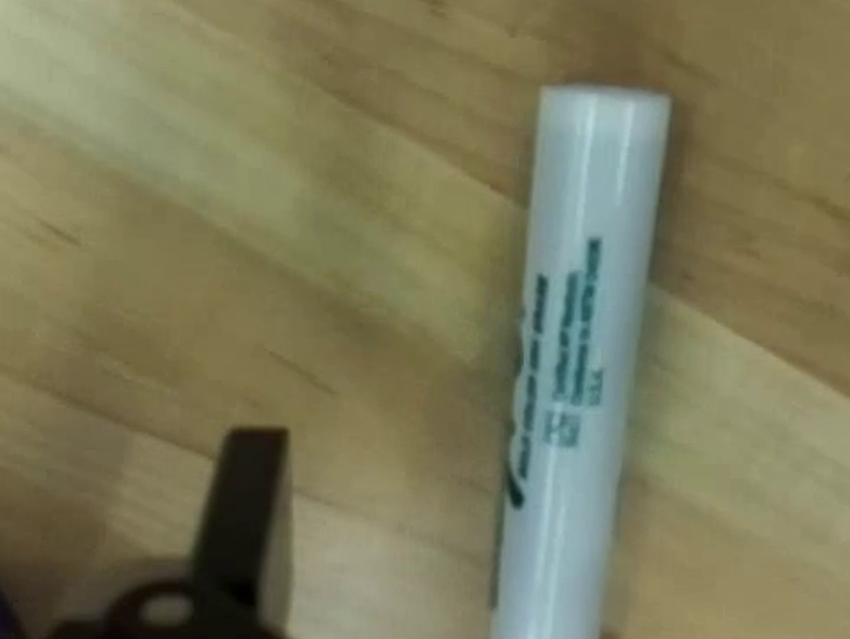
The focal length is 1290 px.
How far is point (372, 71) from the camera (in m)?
0.195
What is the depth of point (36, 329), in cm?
20.6
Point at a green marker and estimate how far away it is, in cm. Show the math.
Pixel: (575, 392)
Endpoints: (509, 430), (624, 445)
Size in pixels = √((624 − 509)² + (445 − 430)²) = 116 px
True size ≈ 1.7 cm
Distance from the camera = focal length × true size ÷ size in pixels = 1290 × 1.7 ÷ 116 = 18.9 cm
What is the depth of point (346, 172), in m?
0.199
